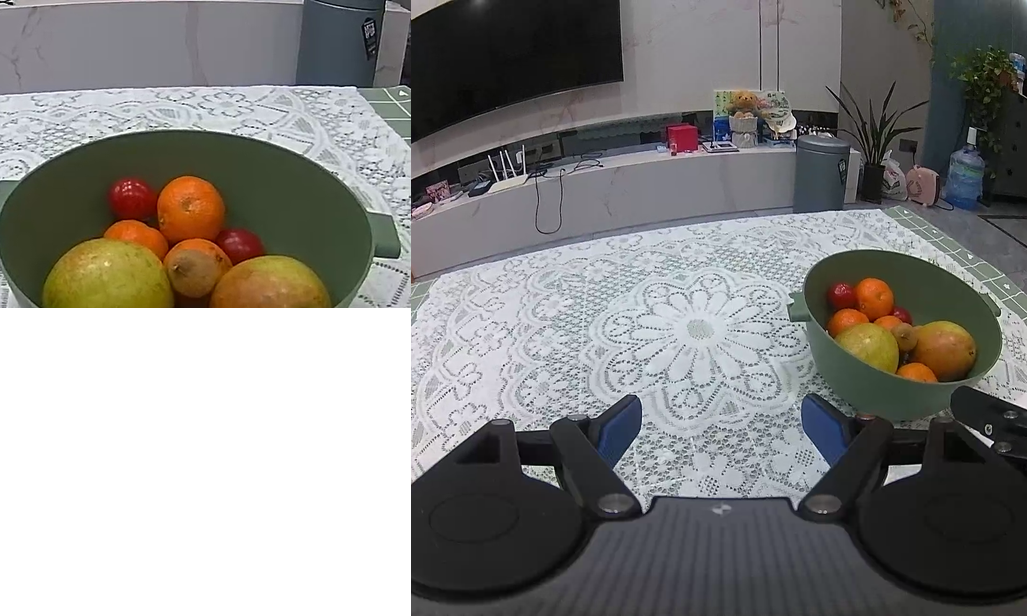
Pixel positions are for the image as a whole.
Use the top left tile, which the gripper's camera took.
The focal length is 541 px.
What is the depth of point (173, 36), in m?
1.619
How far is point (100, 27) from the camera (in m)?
1.575
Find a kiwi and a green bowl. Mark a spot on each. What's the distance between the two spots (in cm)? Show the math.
Kiwi: at (190, 274), depth ≈ 28.3 cm
Green bowl: at (296, 177), depth ≈ 33.0 cm
Offset in the image plane ≈ 8.6 cm
Depth offset = 33.0 - 28.3 = 4.7 cm
Distance = √(offset in the image plane² + depth offset²) = √(8.6² + 4.7²) = 9.8 cm
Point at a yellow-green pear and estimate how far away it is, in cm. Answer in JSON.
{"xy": [107, 291], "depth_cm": 26.4}
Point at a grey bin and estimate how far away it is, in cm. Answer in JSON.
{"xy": [343, 30], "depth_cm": 142.0}
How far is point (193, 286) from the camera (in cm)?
28.3
